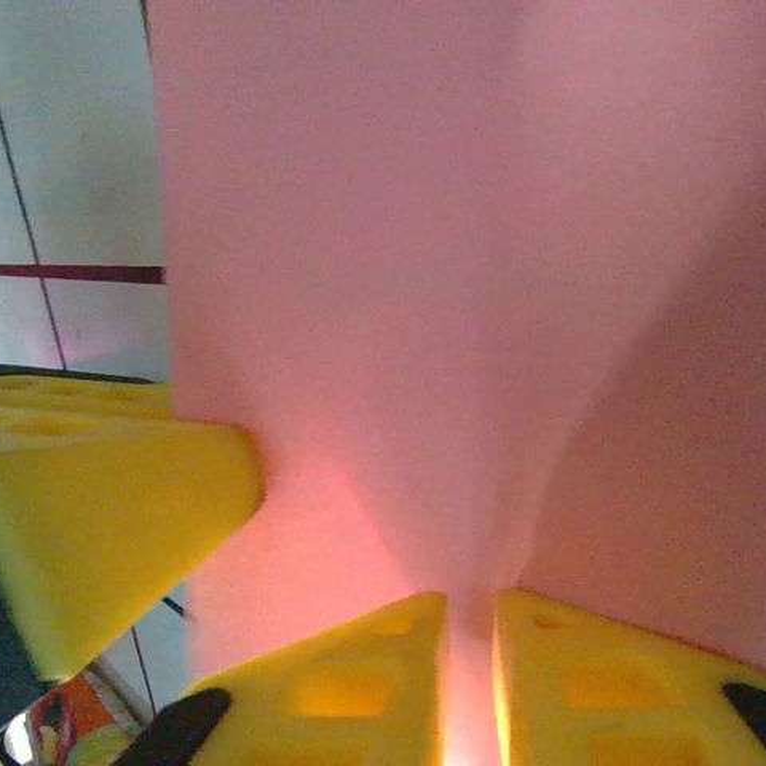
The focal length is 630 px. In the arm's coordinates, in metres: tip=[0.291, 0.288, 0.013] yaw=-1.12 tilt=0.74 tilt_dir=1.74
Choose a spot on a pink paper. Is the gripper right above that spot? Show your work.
Pink paper: pixel (493, 246)
Going straight down, the gripper lands at: (481, 616)
Offset right in the image ≈ 0.004 m
Offset up in the image ≈ 0.055 m
Image right, in the arm's axes = (cos(yaw), sin(yaw)) = (cos(-1.12), sin(-1.12)) = (0.436, -0.900)
Image up, in the arm's axes = (-sin(yaw), cos(yaw)) = (0.900, 0.436)
Move = offset right · image right + offset up · image up = 0.004 · (0.436, -0.900) + 0.055 · (0.900, 0.436) = (0.051, 0.020) m
Goal = tip + move = (0.291, 0.288) + (0.051, 0.020) = (0.342, 0.308) m
Distance to move = √(0.051² + 0.020²) = 0.055 m
Lined up (within 0.02 m)? 0.055 ≥ 0.02, so no
